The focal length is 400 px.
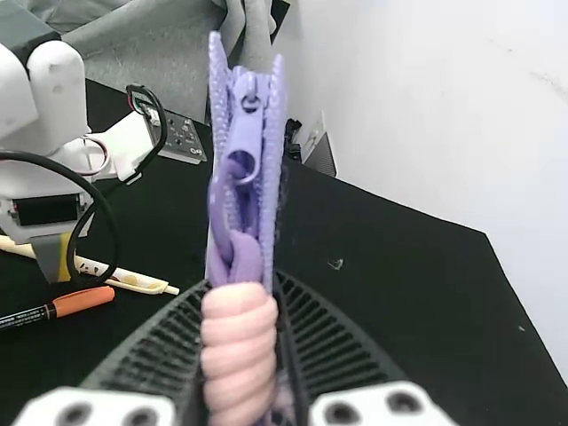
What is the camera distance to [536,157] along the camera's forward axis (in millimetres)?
625

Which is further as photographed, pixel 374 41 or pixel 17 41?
pixel 374 41

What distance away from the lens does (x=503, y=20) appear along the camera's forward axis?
2.466 feet

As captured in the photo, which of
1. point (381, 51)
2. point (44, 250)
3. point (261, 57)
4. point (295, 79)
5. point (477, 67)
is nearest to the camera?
point (44, 250)

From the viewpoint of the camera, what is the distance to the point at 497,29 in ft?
2.494

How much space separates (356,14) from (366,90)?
35.7cm

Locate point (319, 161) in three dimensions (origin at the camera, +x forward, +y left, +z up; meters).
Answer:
(1.394, -0.138, 0.159)

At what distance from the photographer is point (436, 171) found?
82.1cm

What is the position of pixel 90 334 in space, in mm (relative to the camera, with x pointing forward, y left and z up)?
(280, 132, -88)

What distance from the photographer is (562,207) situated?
1.869ft

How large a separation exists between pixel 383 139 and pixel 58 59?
93.5 cm

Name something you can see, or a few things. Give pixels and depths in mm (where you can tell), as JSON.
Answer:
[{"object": "pink coiled strap", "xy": [235, 341]}, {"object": "zipper slider", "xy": [246, 91]}, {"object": "white wall", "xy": [426, 106], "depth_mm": 898}]

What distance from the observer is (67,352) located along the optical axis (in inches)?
10.46

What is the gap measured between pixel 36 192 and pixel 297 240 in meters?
0.265

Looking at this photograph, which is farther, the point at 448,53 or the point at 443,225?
the point at 448,53

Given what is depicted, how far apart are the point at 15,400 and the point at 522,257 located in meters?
0.640

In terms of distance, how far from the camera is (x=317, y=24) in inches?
64.88

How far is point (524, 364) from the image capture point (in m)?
0.438
